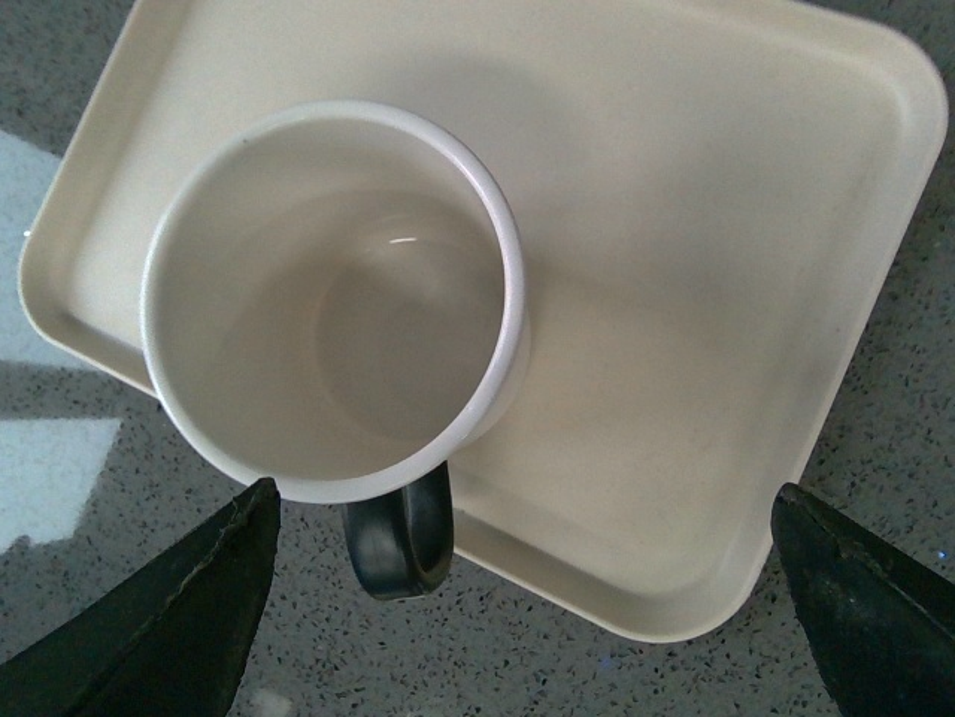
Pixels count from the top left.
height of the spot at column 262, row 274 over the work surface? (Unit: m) 0.052 meters.
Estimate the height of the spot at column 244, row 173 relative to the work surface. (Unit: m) 0.082 meters.
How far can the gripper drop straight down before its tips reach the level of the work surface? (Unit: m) 0.112 meters.
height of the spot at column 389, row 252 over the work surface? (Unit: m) 0.000 meters.
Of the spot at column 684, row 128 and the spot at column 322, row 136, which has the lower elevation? The spot at column 684, row 128.
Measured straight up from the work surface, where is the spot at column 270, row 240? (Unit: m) 0.056 meters.
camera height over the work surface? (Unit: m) 0.214 meters.
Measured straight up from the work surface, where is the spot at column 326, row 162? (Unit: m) 0.073 meters.
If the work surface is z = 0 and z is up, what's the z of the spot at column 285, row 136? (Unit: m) 0.086 meters.
